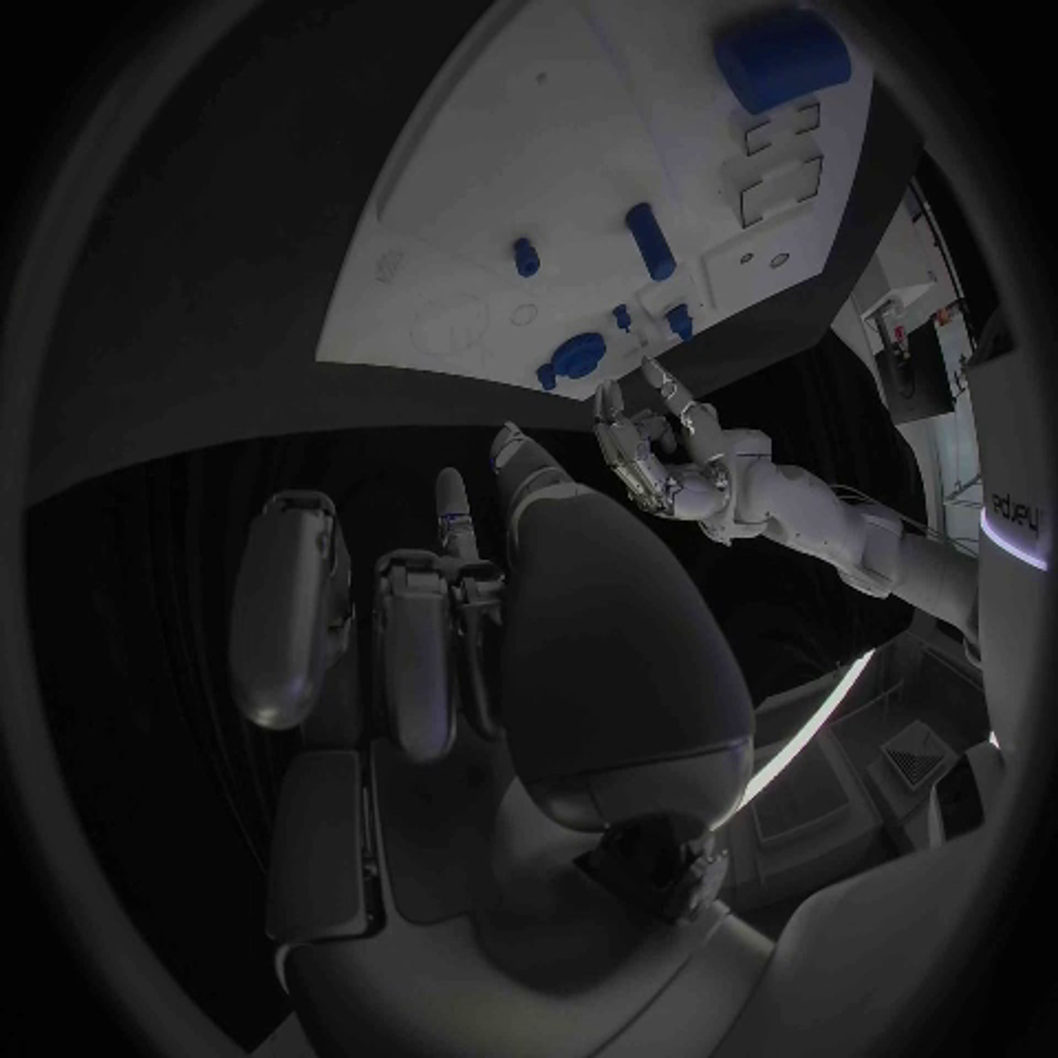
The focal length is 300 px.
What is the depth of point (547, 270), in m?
0.163
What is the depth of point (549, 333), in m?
0.259
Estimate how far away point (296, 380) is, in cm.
18.6
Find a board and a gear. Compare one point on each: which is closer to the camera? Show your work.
Board: pixel (463, 221), depth ≈ 11.5 cm
Gear: pixel (580, 355), depth ≈ 28.6 cm
Depths: 11.5 < 28.6
Answer: board
